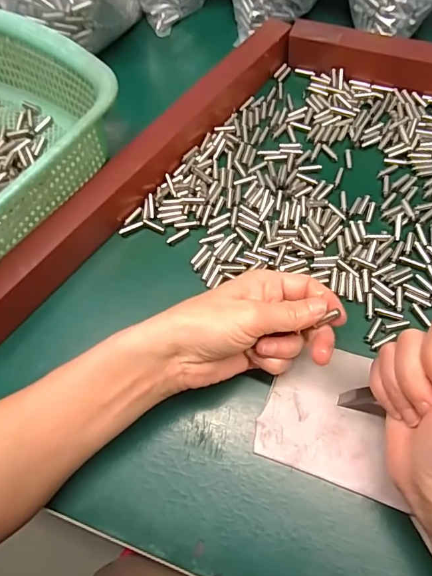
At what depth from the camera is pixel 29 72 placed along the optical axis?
0.417 m

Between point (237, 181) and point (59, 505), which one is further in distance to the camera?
point (237, 181)

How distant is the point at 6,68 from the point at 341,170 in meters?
0.334

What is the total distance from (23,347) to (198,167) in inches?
8.16

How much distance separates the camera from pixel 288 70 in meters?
0.434

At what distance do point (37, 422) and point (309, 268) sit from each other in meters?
0.215

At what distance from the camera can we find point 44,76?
40.7 centimetres

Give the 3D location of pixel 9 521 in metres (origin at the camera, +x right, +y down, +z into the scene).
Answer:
(-0.121, 0.140, 0.268)

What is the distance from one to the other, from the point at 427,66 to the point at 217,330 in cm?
34.0

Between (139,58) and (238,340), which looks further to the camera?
(139,58)

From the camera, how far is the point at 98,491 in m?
0.289

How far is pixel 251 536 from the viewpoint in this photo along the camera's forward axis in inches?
10.43

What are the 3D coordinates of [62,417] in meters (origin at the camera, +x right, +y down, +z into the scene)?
(-0.086, 0.075, 0.256)

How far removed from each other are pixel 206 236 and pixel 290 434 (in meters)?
0.170

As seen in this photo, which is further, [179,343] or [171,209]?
[171,209]

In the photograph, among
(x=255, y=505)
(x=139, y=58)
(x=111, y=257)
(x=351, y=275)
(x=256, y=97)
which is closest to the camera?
(x=255, y=505)

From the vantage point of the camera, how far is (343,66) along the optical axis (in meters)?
0.410

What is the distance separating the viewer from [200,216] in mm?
370

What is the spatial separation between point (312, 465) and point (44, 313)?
0.233m

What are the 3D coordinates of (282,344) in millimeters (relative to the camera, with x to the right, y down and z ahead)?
(44, 37, 270)

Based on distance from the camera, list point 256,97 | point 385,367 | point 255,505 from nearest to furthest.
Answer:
point 385,367 < point 255,505 < point 256,97

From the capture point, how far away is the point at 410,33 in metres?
0.414

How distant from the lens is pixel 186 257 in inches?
14.00
